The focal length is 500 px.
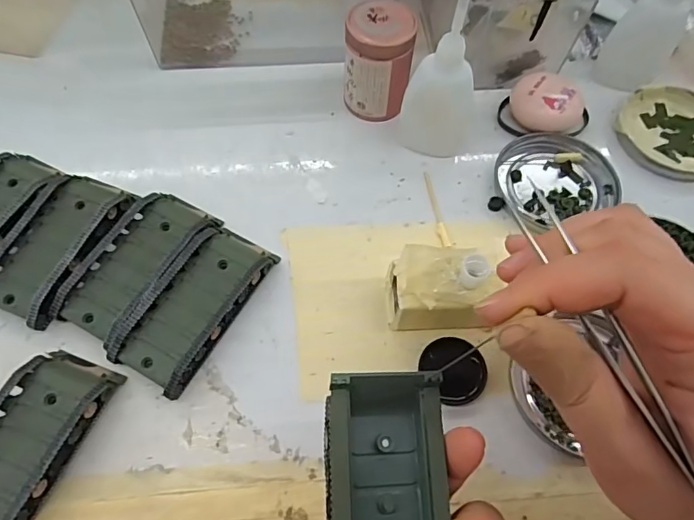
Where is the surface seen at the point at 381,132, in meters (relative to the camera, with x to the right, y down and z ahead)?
(0.024, -0.090, 0.353)

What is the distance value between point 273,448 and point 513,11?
30.0cm

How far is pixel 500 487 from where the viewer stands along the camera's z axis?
246 mm

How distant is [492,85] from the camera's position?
37.5 cm

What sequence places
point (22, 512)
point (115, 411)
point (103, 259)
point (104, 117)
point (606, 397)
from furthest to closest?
point (104, 117) > point (103, 259) > point (115, 411) > point (22, 512) > point (606, 397)

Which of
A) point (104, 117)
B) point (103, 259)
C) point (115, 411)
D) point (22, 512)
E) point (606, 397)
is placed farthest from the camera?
point (104, 117)

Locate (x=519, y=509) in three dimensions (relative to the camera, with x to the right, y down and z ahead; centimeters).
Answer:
(8.4, 12.2, 24.0)

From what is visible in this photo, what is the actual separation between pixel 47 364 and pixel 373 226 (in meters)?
0.196

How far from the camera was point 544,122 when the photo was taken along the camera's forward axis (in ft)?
1.121

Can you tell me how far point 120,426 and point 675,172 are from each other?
0.376 metres

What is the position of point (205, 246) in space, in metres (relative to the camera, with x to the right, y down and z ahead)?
(-0.082, -0.008, 0.290)

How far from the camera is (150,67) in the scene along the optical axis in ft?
1.249

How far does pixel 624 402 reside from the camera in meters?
0.146

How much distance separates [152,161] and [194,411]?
17.4cm

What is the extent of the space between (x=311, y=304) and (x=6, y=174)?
210 mm

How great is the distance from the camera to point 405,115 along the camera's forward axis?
0.328 m

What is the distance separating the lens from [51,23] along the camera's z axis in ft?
1.251

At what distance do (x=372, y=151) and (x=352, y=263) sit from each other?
9.0 centimetres

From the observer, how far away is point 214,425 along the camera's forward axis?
0.256m

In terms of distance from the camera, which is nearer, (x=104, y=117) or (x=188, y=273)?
(x=188, y=273)

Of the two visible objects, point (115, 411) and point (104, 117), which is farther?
point (104, 117)

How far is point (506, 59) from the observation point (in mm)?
359

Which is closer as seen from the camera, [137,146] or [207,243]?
[207,243]
